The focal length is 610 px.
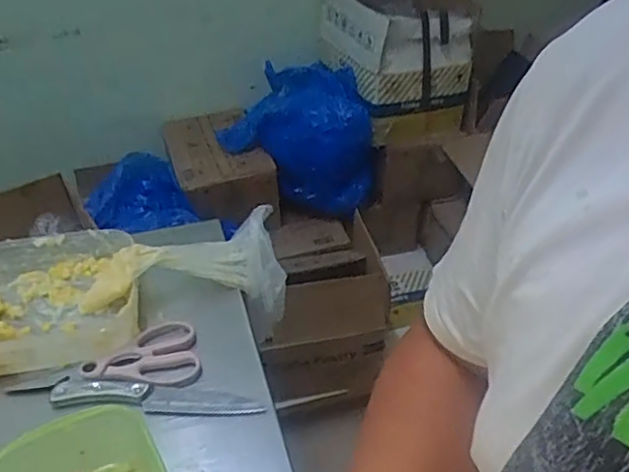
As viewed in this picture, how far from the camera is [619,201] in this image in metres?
0.244

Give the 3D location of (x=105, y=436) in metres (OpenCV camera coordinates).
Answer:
(-0.183, 0.176, 0.536)

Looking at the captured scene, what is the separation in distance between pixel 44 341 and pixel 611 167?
0.571m

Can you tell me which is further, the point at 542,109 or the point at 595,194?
the point at 542,109

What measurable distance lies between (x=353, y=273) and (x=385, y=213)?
46.0cm

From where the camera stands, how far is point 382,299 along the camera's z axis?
1.434 metres

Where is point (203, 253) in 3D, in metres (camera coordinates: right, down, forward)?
(-0.130, 0.021, 0.719)

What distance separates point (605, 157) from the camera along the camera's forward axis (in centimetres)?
25.6

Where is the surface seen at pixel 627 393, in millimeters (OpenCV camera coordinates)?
(113, 57, 220)

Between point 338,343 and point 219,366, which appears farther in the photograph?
point 338,343

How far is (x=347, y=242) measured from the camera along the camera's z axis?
5.531 feet

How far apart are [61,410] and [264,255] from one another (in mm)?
270

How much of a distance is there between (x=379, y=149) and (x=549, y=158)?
1.427 metres

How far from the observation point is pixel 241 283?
2.411ft

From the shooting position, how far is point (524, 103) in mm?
316

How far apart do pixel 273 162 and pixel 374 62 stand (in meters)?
0.376

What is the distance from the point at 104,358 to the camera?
0.637m

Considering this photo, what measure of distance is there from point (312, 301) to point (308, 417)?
34.9 cm

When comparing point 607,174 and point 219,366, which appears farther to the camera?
point 219,366

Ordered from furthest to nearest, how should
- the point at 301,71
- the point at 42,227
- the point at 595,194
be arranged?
the point at 301,71 > the point at 42,227 > the point at 595,194

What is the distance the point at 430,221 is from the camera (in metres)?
2.020

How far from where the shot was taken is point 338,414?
1526 mm

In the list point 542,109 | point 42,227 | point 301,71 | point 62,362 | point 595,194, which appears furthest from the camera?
point 301,71
